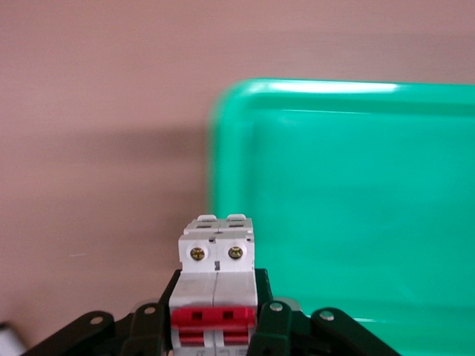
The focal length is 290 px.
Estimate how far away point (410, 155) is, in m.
0.260
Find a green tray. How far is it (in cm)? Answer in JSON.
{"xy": [350, 174], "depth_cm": 26.6}
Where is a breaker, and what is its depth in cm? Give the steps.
Location: (213, 298)
Endpoints: (176, 285), (255, 285)
Span in pixels = 255 − 176 = 79 px
True span ≈ 3.5 cm
Distance from the camera = focal length × true span / span in pixels = 290 × 3.5 / 79 = 12.8 cm
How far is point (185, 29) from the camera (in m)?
0.244
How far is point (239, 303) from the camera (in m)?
0.116
